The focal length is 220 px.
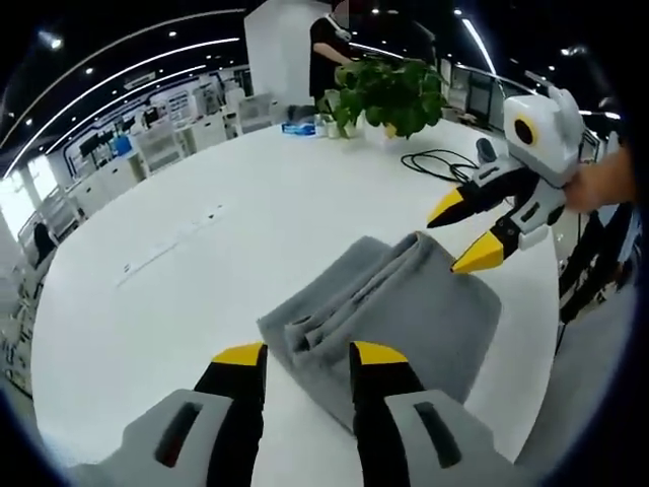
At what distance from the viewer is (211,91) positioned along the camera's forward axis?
226.9cm

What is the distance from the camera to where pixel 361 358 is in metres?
0.09

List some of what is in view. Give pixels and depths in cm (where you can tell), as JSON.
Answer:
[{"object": "white table", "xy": [223, 244], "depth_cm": 31.3}, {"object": "black cable", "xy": [436, 162]}, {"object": "blue packet", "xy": [297, 129], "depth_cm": 74.6}, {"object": "potted green plant", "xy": [390, 86], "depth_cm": 41.8}, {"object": "grey towel", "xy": [390, 309]}]

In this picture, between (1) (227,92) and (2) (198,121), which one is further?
(1) (227,92)

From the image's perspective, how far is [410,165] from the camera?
1.626 feet

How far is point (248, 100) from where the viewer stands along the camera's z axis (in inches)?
80.94

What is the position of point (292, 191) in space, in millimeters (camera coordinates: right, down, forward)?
(-49, -112, 415)

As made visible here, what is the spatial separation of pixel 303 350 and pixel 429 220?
179 mm

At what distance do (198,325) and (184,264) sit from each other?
0.12 metres

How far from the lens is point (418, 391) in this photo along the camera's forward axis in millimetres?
61

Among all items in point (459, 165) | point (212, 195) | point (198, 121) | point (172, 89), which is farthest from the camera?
point (172, 89)

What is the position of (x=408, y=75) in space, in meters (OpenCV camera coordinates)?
(0.239, -0.450, 0.390)

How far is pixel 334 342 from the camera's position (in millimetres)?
162

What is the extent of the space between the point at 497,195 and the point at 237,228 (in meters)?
0.37

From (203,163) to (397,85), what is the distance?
65.2 centimetres

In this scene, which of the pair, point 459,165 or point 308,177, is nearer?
point 308,177

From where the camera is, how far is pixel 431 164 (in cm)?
50.2

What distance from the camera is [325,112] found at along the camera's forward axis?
0.60 meters
